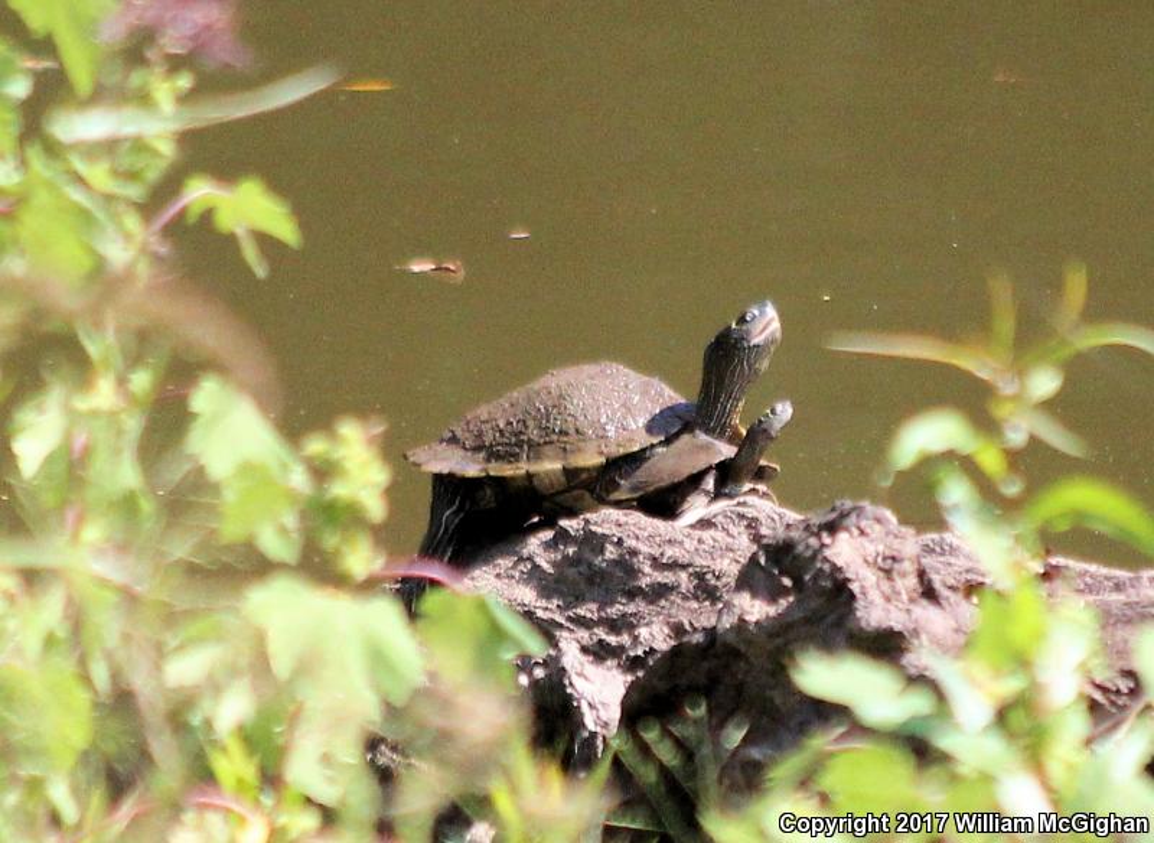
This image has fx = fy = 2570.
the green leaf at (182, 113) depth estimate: 972 millimetres.
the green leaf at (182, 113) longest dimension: 110 millimetres.
